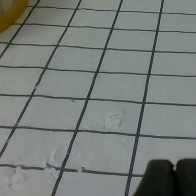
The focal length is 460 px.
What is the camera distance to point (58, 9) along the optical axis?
523 millimetres

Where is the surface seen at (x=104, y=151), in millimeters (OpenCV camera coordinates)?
(5, 39, 339)

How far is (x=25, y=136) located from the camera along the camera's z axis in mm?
361

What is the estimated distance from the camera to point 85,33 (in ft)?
1.56

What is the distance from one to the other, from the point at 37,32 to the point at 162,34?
0.13m

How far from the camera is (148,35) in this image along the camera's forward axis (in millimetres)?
463

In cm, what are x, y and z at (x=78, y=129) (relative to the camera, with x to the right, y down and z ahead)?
(-1.5, 2.4, 36.0)

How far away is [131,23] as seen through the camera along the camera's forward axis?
0.48 metres

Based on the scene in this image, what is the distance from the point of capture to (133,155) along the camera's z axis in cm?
33.3

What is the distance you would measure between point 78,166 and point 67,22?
0.21 meters

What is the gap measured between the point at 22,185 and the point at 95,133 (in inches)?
2.58

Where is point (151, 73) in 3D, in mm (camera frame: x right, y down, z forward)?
(48, -22, 410)

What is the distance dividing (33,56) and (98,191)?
0.594 feet

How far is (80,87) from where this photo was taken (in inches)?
15.84

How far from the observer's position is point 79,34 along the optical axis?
0.48 meters

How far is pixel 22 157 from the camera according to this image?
344 millimetres

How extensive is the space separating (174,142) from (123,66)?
0.11 meters

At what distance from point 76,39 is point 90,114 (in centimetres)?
11.9
